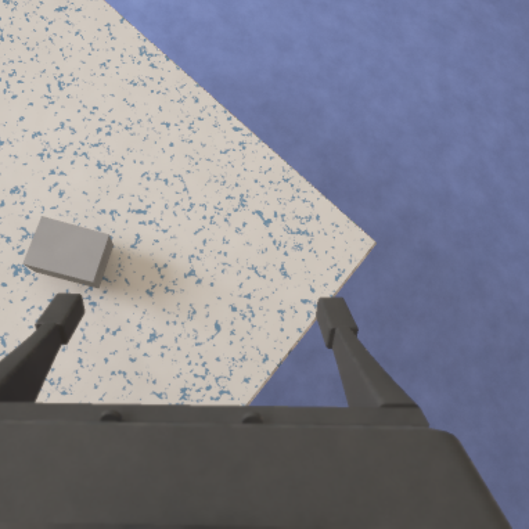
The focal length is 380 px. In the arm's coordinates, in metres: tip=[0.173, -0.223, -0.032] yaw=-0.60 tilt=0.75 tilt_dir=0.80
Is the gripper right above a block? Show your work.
Block: at (69, 252)
Going straight down, the gripper lands at: (189, 320)
Error right in the picture ~ -0.064 m
Error up in the picture ~ 0.030 m
Picture right, in the arm's axes = (cos(yaw), sin(yaw)) = (cos(-0.60), sin(-0.60)) = (0.825, -0.565)
Picture up, in the arm's axes = (-sin(yaw), cos(yaw)) = (0.565, 0.825)
Move = error right * picture right + error up * picture up = -0.064 * (0.825, -0.565) + 0.030 * (0.565, 0.825) = (-0.036, 0.061) m
Goal = tip + move = (0.173, -0.223) + (-0.036, 0.061) = (0.137, -0.162) m
Length of the move = sqrt((-0.036)**2 + 0.061**2) = 0.071 m
Lined up (within 0.02 m)? 0.071 >= 0.02, so no
